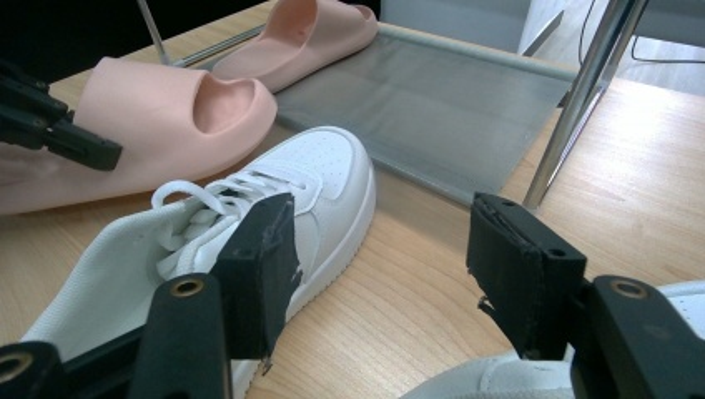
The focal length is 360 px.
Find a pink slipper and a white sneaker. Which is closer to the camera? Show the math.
Pink slipper: pixel (187, 120), depth ≈ 27.7 cm
White sneaker: pixel (160, 245), depth ≈ 18.2 cm
Compare the depths: 18.2 < 27.7
Closer: white sneaker
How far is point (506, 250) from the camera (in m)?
0.081
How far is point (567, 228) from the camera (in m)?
0.274
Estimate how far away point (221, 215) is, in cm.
20.1
